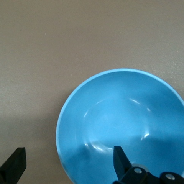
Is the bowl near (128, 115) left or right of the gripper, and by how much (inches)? Right: 3 inches.
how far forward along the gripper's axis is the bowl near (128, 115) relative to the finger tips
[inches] 1 inch.
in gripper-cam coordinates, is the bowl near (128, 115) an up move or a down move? Up.
